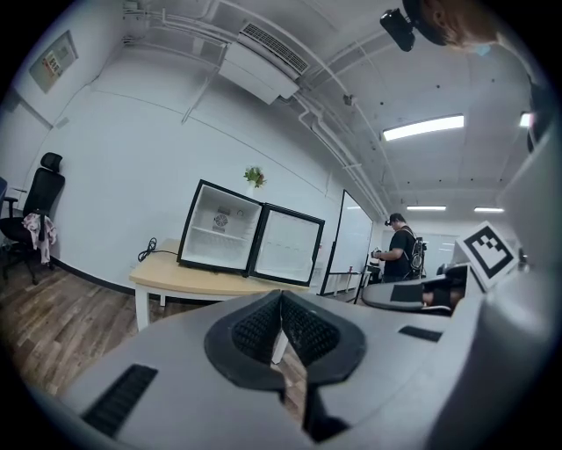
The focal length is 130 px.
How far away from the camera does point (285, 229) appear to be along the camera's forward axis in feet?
2.70

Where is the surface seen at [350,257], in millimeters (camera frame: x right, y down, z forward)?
(878, 412, 1503)

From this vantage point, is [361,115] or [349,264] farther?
[361,115]

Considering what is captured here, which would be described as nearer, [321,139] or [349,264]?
[349,264]

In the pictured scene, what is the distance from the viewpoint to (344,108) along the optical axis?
75.02 inches

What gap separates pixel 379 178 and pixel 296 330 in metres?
4.68

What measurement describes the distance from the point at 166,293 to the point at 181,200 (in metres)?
1.14

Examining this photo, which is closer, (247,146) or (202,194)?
(202,194)

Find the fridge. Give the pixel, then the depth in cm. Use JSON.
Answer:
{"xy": [219, 239], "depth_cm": 90.3}

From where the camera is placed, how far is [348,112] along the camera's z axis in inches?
77.04

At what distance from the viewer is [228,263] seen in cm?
80.8

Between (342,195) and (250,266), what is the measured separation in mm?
2957

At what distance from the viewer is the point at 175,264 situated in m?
0.59

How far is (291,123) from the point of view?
207.5cm

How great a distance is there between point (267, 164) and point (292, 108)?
1351mm

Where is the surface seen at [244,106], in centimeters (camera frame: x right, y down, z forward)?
(-53.1, -177.5, 156.3)

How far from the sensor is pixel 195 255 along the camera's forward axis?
0.74 m

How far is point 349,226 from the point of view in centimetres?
142.8
